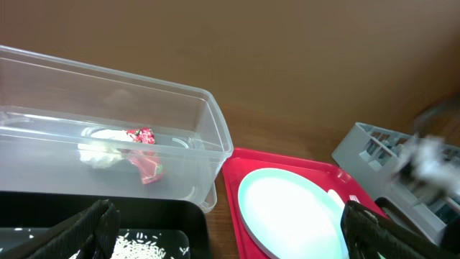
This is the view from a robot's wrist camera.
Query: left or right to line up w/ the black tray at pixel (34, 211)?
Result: The answer is left.
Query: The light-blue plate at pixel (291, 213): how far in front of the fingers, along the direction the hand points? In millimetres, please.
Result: The light-blue plate at pixel (291, 213) is 197 mm ahead.
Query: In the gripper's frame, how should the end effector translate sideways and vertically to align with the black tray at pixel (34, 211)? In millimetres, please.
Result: Aligning the claw with the black tray at pixel (34, 211) in the tool frame takes 187 mm to the left and 95 mm down.
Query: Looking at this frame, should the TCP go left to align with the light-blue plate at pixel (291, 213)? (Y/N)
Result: N
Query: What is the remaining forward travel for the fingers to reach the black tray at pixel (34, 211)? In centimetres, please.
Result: I'd say 9.2 cm.
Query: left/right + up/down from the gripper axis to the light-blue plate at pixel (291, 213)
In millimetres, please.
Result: To line the gripper up with the light-blue plate at pixel (291, 213) in its own frame, it should move 95 mm to the right and 202 mm down.
